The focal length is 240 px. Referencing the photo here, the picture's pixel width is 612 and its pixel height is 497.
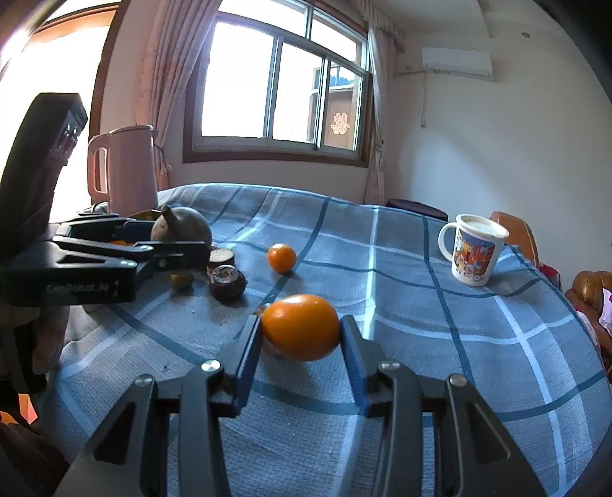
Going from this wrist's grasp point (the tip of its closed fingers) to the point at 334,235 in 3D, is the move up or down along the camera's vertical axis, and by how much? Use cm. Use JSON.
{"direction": "up", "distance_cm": 8.3}

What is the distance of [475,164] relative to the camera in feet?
5.458

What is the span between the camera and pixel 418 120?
1.949 meters

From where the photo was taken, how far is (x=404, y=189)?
2.358 m

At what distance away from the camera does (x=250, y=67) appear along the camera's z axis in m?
1.155

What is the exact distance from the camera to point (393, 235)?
40.5 cm

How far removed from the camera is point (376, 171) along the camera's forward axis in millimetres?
2266

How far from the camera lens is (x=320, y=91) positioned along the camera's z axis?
5.239 feet

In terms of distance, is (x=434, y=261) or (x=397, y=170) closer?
(x=434, y=261)

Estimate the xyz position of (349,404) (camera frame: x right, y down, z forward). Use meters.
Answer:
(0.034, 0.096, 0.134)

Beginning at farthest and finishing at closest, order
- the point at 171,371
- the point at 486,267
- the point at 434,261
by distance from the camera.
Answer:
1. the point at 434,261
2. the point at 486,267
3. the point at 171,371

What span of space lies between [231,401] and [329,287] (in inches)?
8.57

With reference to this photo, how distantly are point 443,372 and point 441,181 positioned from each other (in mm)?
2483

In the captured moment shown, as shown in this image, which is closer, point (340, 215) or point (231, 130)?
point (340, 215)

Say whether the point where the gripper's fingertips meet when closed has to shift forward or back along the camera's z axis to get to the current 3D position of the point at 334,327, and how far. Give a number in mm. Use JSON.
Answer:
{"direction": "back", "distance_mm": 23}

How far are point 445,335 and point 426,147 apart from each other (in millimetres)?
2531

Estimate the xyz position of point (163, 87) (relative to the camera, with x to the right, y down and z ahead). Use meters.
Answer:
(-0.652, -0.841, 0.751)

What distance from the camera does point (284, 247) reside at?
29.1 cm

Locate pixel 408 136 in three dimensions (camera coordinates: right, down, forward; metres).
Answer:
(1.207, -1.384, 2.110)

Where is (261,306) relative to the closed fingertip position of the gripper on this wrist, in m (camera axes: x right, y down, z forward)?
(-0.037, 0.007, 0.093)

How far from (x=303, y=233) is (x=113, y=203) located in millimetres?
456

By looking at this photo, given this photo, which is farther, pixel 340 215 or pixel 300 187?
pixel 300 187

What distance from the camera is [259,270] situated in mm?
292

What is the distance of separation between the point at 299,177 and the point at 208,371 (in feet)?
5.906

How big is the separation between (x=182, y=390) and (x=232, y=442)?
77 millimetres

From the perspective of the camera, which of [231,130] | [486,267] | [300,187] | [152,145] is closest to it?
[486,267]

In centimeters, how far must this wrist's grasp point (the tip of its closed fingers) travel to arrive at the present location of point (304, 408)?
6.0
